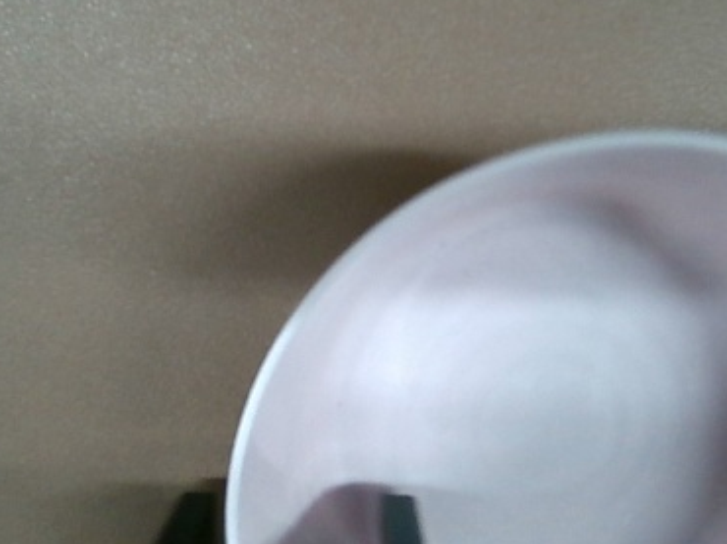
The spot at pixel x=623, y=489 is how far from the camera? Looks like 15.4 centimetres.
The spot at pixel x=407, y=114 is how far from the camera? Looks like 14.4 centimetres.
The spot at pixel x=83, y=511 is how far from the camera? Looks like 15.5 centimetres.
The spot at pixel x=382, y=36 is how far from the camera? Looks like 14.1 centimetres.
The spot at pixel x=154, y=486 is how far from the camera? Looks like 15.5 centimetres.
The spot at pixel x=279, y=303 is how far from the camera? Looks like 14.9 centimetres.
